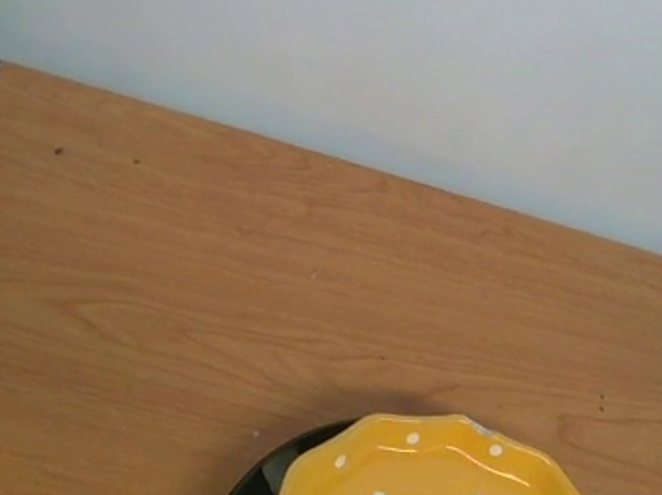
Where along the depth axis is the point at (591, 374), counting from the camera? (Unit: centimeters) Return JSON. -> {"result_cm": 50.7}
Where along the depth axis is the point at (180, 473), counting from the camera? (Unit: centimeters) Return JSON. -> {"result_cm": 36.2}
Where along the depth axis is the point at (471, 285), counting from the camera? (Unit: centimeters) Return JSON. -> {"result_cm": 52.8}
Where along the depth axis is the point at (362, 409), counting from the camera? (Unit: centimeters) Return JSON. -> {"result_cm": 42.5}
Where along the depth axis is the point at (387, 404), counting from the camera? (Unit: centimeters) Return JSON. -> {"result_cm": 43.4}
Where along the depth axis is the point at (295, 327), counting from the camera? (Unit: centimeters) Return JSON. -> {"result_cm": 45.0}
